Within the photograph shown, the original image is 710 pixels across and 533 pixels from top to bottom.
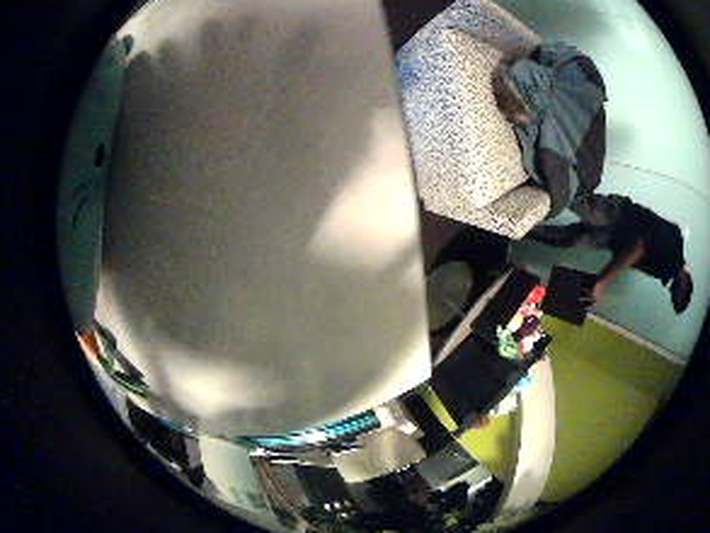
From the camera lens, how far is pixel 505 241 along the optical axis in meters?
1.356

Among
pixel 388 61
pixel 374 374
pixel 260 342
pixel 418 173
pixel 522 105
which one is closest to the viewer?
pixel 388 61

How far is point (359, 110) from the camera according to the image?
53 millimetres

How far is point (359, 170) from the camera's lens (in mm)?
65

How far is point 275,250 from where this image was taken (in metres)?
0.071

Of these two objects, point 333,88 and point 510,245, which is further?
point 510,245

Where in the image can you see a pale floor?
(655, 119)

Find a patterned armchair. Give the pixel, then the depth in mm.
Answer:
[468, 124], 360 mm

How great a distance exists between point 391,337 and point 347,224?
3.13 inches

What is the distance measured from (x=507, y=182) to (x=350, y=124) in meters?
0.771

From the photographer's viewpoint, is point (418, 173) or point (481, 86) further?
point (418, 173)

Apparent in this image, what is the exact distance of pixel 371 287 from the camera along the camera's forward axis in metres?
0.092

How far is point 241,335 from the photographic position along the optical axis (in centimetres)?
8.4

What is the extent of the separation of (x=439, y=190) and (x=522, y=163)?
406mm

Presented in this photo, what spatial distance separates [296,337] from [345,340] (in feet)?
0.087

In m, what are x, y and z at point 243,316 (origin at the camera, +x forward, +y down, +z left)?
(0.080, 0.025, 0.052)

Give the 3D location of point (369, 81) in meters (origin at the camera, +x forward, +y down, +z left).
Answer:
(0.048, -0.072, -0.003)

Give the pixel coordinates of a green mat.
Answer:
(602, 405)

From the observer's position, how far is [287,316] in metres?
0.085

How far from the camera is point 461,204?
58.2 centimetres
